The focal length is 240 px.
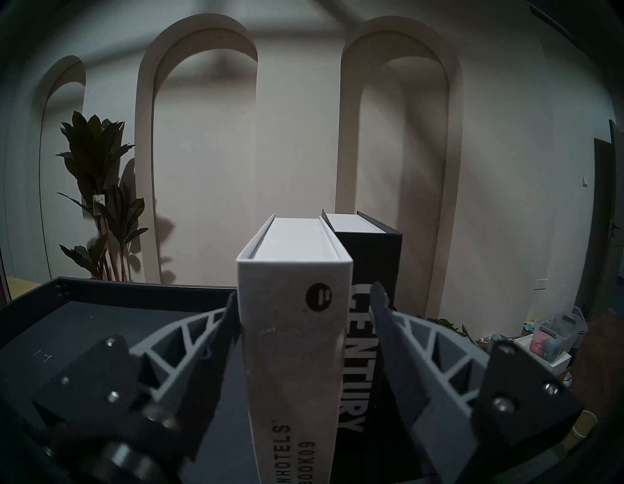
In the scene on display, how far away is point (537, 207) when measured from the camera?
1446mm

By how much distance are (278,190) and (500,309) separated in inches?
72.51

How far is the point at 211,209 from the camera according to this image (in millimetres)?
1643

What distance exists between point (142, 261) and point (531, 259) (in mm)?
2808

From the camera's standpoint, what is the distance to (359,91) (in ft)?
4.88

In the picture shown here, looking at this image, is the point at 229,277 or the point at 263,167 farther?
the point at 229,277

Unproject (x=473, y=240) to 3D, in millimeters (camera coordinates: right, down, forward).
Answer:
(1099, -21, 1492)

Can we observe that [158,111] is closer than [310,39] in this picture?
No

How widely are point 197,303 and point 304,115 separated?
4.125 feet

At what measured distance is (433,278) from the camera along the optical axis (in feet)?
5.59

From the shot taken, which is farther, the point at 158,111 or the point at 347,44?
the point at 158,111

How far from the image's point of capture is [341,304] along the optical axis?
0.09 m

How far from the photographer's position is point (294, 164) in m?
1.40

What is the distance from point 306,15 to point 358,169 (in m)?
1.01

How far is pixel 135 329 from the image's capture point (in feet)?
1.26

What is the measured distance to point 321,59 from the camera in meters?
1.27

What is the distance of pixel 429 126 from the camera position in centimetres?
152.9

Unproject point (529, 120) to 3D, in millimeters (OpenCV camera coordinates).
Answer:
(1539, -858, 1316)

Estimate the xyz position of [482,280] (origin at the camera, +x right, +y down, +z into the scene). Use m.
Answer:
(1.223, 0.265, 1.555)

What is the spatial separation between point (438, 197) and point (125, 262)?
2250 millimetres

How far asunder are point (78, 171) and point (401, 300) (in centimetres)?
234.4
